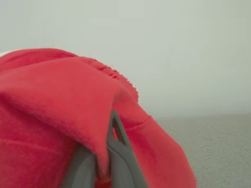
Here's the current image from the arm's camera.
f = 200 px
Give me the depth of the spot at x=158, y=89.
~800mm.
Estimate, in the real 3D scene, the distance from the spot at x=25, y=31 to the spot at x=153, y=36.
~423mm.
Is the spot at x=208, y=137 nearer the camera than the spot at x=185, y=73 is? Answer yes or no.
Yes.
Find the distance between the spot at x=25, y=31 and the camera.
~605mm.
Report the depth value at the spot at x=230, y=24.
~757mm.
Can you tell how far the spot at x=153, y=36 is from the camera?
~710mm.
How far from the camera would you say the spot at x=179, y=7 is?
~692mm.
Distance between the spot at x=179, y=7 and the spot at x=185, y=73 please
~234mm.
